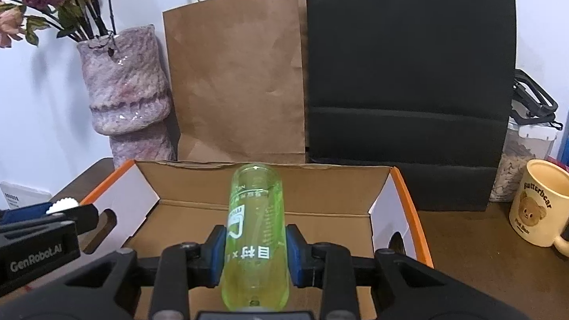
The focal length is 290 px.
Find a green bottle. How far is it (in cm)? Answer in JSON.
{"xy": [253, 282], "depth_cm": 10.7}
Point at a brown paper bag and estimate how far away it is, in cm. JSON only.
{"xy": [234, 49], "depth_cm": 35.9}
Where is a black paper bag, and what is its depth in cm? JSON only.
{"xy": [411, 24], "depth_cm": 25.0}
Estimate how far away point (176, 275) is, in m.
0.075
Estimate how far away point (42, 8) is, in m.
0.264
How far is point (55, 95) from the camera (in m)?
0.562
